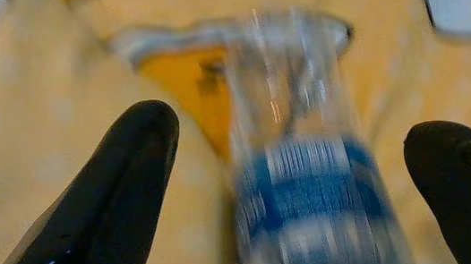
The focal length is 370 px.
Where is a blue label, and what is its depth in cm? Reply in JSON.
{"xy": [309, 195], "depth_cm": 12.3}
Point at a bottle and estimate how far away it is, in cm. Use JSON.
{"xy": [324, 255], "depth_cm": 11.0}
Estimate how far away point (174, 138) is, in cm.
9.9
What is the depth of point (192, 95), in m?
0.204
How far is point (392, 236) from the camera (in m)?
0.124
